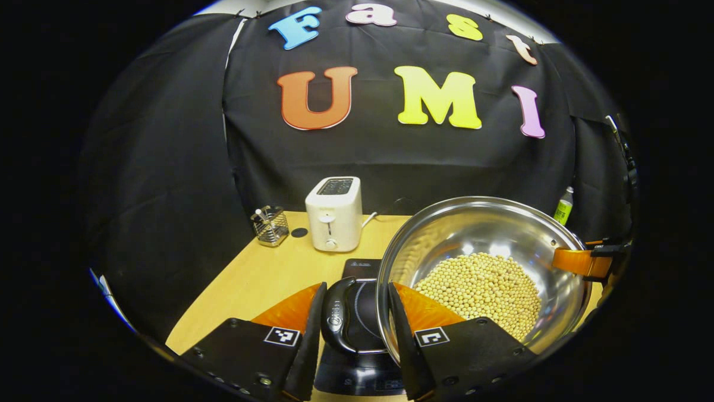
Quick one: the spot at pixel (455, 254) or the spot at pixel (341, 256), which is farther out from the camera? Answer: The spot at pixel (341, 256).
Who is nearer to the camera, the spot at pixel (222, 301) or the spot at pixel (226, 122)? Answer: The spot at pixel (222, 301).
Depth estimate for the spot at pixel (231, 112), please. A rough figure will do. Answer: 0.60m.
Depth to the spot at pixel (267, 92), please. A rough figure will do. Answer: 0.58m.
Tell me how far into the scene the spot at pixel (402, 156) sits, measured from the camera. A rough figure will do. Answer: 0.68m.
